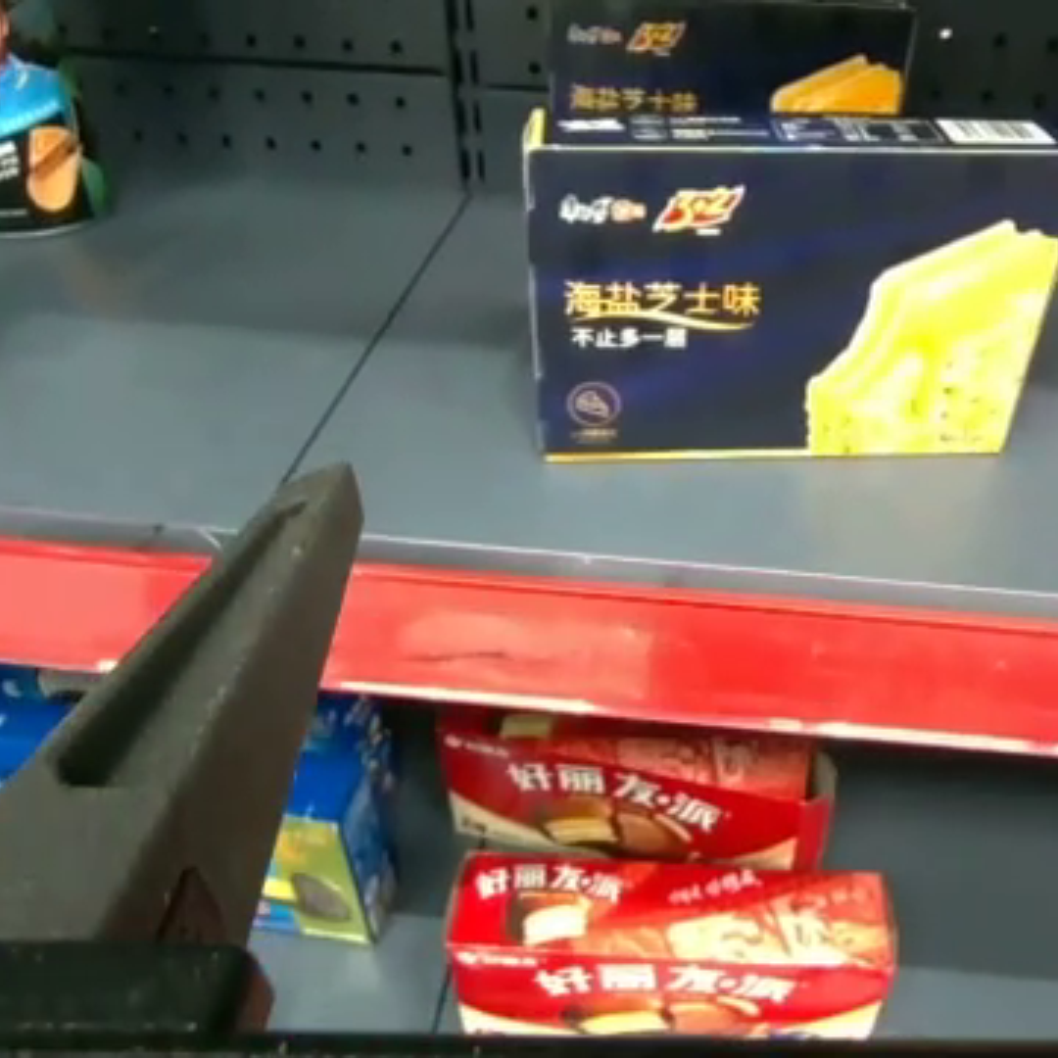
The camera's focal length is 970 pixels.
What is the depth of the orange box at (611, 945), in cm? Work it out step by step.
Actual size ≈ 23.3 cm
Endpoints: (448, 942), (894, 952)
Size in the image = sqrt((894 - 448)^2 + (952 - 942)^2) = 446 px
Distance = focal length * actual size / size in the image = 970 * 23.3 / 446 = 50.7 cm
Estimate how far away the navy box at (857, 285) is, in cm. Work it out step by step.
Actual size ≈ 16.1 cm
Endpoints: (530, 285), (1053, 285)
Size in the image = 1053 - 530 = 523 px
Distance = focal length * actual size / size in the image = 970 * 16.1 / 523 = 29.9 cm
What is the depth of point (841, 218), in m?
0.279
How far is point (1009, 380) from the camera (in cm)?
32.3
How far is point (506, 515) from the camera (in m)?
0.305
